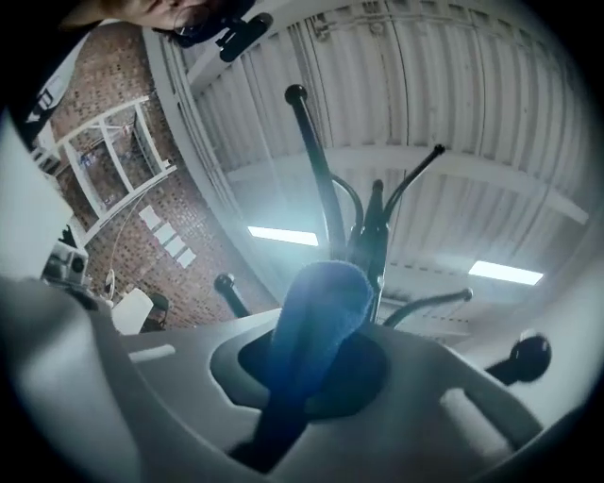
(1) depth from camera for point (370,161)
Tell me briefly.
Solution: Point (370,161) sits 1.08 m from the camera.
(2) how far between point (370,161) and point (194,267)
Tell me briefly.
Solution: Measured in 3D, the distance from point (370,161) to point (194,267) is 2.89 m.
(3) Give me the direct distance from point (209,148) to point (247,281). Tell me briefly.
Solution: distance from point (209,148) to point (247,281) is roughly 2.81 m
(4) Between point (381,155) and point (209,148), which is further from where the shot was taken? Tell me briefly.
Solution: In this photo, of point (209,148) and point (381,155), the more distant one is point (209,148).
(5) Using depth, how far is point (202,151) from point (234,155)? Tell me briefly.
Solution: From point (202,151) to point (234,155) it is 0.49 m.
